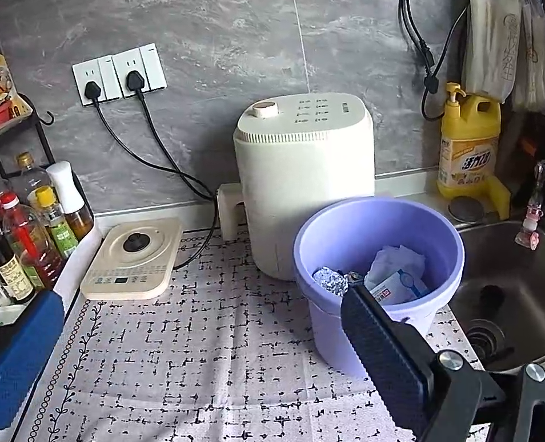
Looking at this photo, what's the depth of the small blue-and-white packet at (398, 288)?
approx. 15.8 inches
Looking at this photo, what's the depth of the flat induction cooker at (132, 268)?
approx. 23.8 inches
Looking at this photo, what's the depth of the cream appliance at (307, 179)?
approx. 18.1 inches
Looking at this photo, what's the depth of pixel (71, 123)?
approx. 24.1 inches
Looking at this photo, what's the depth of pixel (140, 126)?
approx. 25.0 inches
Looking at this photo, what's the depth of pixel (180, 129)?
approx. 25.5 inches
